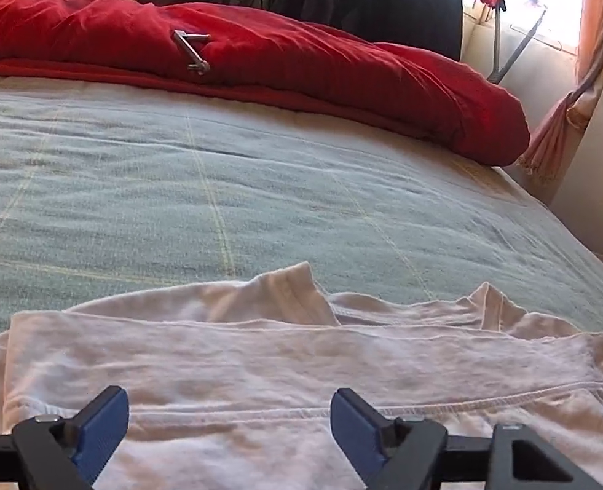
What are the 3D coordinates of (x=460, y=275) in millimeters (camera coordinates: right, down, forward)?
(147, 25, 404)

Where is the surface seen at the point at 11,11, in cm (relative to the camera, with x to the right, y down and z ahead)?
(-45.3, -40.3, 57.2)

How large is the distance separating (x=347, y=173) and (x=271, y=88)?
0.963ft

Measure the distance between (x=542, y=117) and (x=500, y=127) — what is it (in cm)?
144.4

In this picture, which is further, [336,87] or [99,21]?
[336,87]

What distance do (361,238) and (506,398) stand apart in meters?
0.189

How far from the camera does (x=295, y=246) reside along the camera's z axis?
0.354 meters

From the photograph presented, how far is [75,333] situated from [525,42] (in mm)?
2548

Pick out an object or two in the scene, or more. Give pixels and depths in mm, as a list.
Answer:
- stitched hem [297,412]: 208 mm
- rumpled red quilt [113,27]: 645 mm

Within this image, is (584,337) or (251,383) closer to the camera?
(251,383)

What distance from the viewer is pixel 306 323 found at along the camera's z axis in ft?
0.879

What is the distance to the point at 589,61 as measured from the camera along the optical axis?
167.3 centimetres

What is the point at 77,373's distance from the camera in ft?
0.591

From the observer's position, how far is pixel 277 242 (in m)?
0.350

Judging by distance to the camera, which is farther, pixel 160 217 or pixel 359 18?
pixel 359 18

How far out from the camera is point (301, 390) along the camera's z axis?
0.222 m

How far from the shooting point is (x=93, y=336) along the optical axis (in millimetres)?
203

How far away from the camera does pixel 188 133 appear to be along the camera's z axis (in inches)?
20.30
